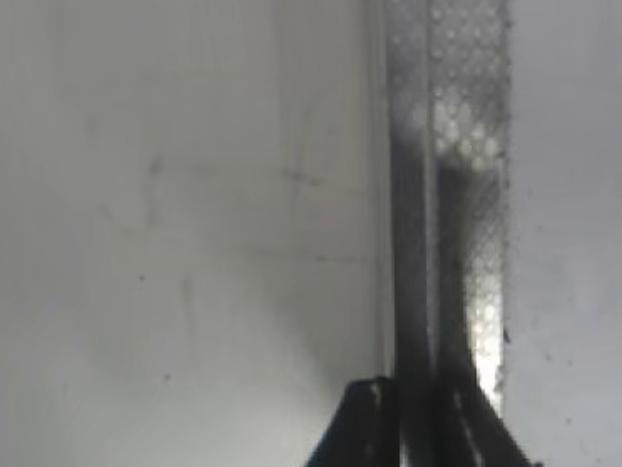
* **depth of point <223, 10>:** 4 in.
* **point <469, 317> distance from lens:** 4 in.
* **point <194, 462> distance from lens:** 5 in.
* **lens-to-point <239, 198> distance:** 4 in.
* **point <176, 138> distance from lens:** 4 in.
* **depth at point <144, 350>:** 5 in.
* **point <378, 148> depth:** 4 in.
